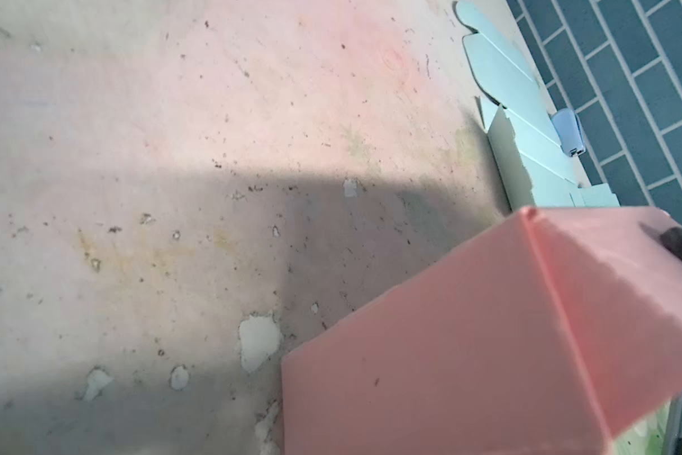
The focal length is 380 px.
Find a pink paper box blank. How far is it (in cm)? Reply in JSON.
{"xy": [477, 384], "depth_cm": 7.8}
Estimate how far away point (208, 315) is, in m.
0.14
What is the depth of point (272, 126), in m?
0.19
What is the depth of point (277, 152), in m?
0.18
